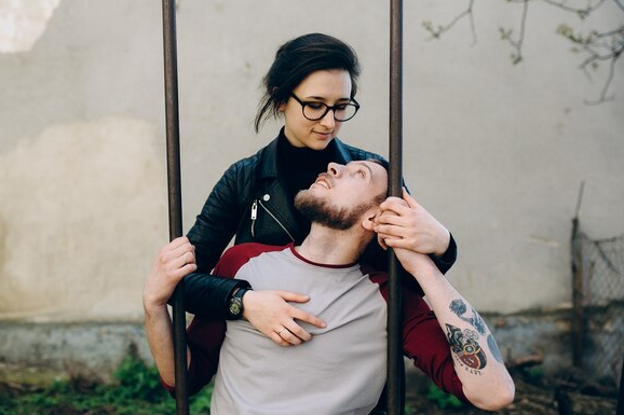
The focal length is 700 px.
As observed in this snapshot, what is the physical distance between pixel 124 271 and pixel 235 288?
8.72 feet

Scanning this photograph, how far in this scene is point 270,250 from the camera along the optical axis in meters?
2.14

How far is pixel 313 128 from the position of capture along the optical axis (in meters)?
2.34

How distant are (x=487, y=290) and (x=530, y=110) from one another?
1.17 m

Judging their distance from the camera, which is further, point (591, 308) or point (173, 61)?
point (591, 308)

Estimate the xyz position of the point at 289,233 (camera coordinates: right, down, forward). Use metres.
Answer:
(-0.08, 0.09, 2.40)

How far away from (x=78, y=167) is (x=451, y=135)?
233cm

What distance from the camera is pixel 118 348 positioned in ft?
14.5

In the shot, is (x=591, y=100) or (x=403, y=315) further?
(x=591, y=100)

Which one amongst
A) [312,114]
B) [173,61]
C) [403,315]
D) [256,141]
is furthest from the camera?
[256,141]

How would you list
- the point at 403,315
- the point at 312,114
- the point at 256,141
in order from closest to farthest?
1. the point at 403,315
2. the point at 312,114
3. the point at 256,141

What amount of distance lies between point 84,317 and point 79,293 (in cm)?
15

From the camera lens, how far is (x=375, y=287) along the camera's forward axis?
6.59 ft

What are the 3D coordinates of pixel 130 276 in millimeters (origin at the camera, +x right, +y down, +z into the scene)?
(-1139, 433, 4404)

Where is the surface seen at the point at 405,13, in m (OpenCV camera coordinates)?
(0.58, -1.20, 4.34)

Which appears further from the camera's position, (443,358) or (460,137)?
(460,137)

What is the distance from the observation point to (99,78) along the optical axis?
4326 mm

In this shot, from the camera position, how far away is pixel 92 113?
4335 mm

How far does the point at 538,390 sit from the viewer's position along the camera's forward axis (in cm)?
442

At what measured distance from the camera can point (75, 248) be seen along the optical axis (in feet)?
14.4

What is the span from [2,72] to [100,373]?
6.49 feet

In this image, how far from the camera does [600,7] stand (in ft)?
14.4

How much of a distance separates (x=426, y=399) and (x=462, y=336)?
2872 mm
